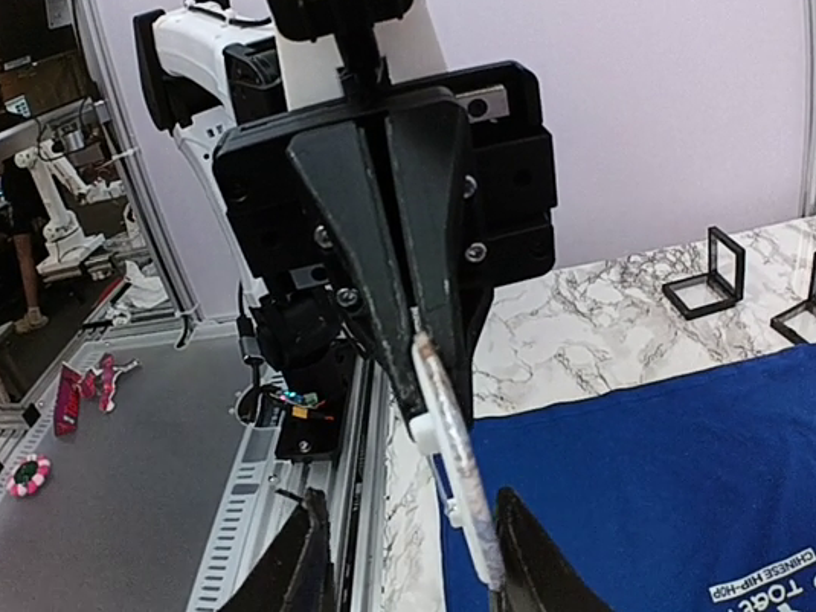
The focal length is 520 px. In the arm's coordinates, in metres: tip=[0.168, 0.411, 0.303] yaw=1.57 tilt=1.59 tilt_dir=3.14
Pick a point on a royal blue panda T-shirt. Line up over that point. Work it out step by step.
Royal blue panda T-shirt: at (725, 489)
Spot straight below the gripper: below the picture
Error right in the picture ≈ 0.202 m
Error up in the picture ≈ 0.156 m
Picture right, in the arm's axes = (cos(yaw), sin(yaw)) = (cos(1.57), sin(1.57)) = (0.001, 1.000)
Picture up, in the arm's axes = (-sin(yaw), cos(yaw)) = (-1.000, 0.001)
Move = error right × picture right + error up × picture up = 0.202 × (0.001, 1.000) + 0.156 × (-1.000, 0.001) = (-0.156, 0.202) m
Goal = tip + move = (0.168, 0.411) + (-0.156, 0.202) = (0.012, 0.613) m
Length of the move = √((-0.156)² + 0.202²) = 0.255 m
Lined up before moving (within 0.02 m)? 0.255 ≥ 0.02, so no
